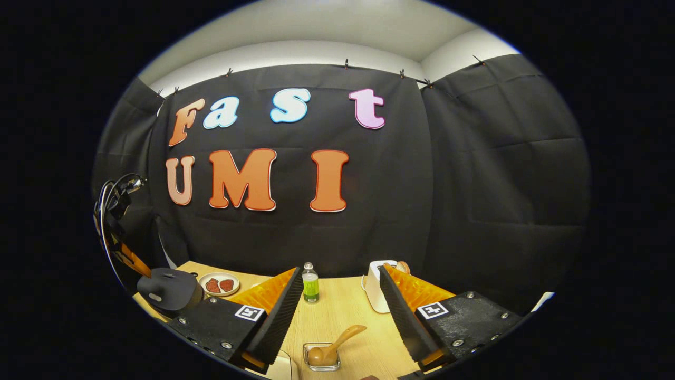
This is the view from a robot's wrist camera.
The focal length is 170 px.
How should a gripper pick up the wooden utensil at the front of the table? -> Grasp it by its raised handle and lift gently so the small container isn't tipped.
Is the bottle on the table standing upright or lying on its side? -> Standing upright
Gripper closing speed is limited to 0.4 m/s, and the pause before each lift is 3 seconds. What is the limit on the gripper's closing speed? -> The gripper's closing speed is limited to 0.4 m/s.
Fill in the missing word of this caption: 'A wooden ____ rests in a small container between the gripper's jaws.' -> Spoon
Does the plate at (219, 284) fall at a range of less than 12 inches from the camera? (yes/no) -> no
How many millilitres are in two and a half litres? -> 2,500 millilitres
